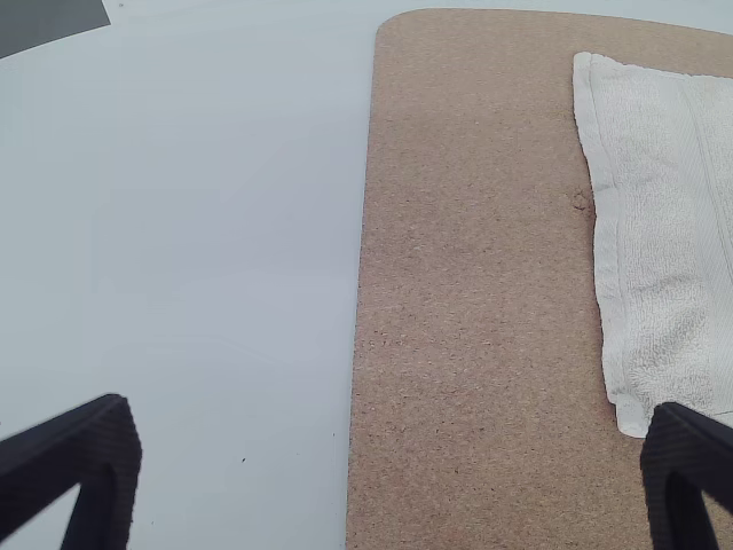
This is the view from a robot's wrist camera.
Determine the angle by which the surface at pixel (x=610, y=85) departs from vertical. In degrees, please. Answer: 89
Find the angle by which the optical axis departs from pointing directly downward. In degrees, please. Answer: 31
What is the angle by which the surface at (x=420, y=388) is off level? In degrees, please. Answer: 1
